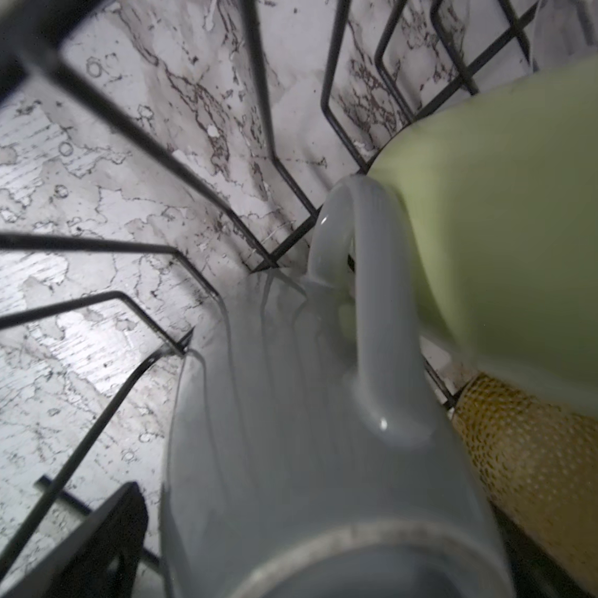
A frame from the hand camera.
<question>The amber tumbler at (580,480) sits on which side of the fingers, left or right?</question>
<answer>right</answer>
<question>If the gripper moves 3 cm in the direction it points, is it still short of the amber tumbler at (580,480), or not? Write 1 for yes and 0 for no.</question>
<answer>0</answer>
